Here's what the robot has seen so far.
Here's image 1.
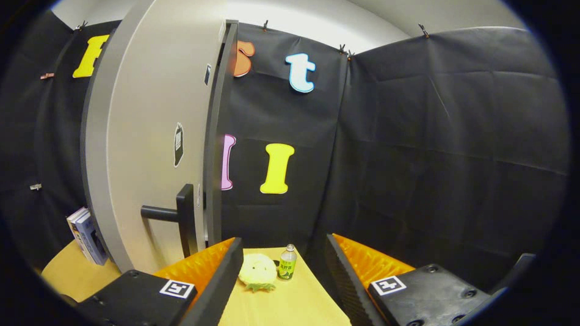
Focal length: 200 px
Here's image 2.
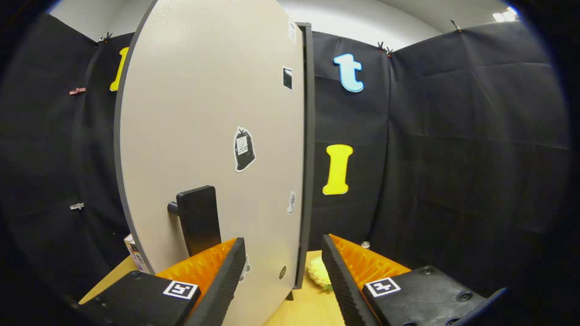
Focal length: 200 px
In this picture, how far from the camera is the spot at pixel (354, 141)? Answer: The distance from the camera to the spot at pixel (354, 141) is 1013 millimeters.
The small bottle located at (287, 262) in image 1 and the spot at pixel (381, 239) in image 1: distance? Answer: The small bottle located at (287, 262) in image 1 and the spot at pixel (381, 239) in image 1 sit about 452 millimeters from each other.
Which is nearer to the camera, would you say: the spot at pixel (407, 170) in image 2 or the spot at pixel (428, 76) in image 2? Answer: Looking at the spot at pixel (407, 170) in image 2 and the spot at pixel (428, 76) in image 2, the camera sits closer to the spot at pixel (428, 76) in image 2.
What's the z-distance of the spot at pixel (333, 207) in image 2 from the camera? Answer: From where the picture was taken, the spot at pixel (333, 207) in image 2 is about 1055 millimeters away.
